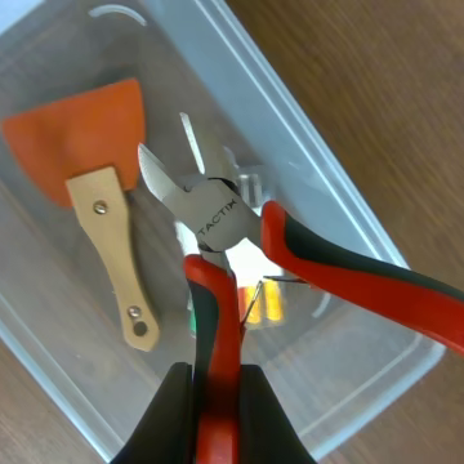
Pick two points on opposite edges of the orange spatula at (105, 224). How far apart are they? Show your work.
True size ≈ 18.1 cm
Endpoints: (67, 98), (144, 349)
Size in the image = √((144 − 67)² + (349 − 98)²) = 263 px
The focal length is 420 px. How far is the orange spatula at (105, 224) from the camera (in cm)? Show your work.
Depth = focal length × true size ÷ size in the image = 420 × 18.1 ÷ 263 = 28.9 cm
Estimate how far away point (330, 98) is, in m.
0.31
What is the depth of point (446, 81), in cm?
31.3
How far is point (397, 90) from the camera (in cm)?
31.2
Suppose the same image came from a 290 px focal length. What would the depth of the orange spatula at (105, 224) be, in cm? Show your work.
Depth = focal length × true size ÷ size in the image = 290 × 18.1 ÷ 263 = 20.0 cm
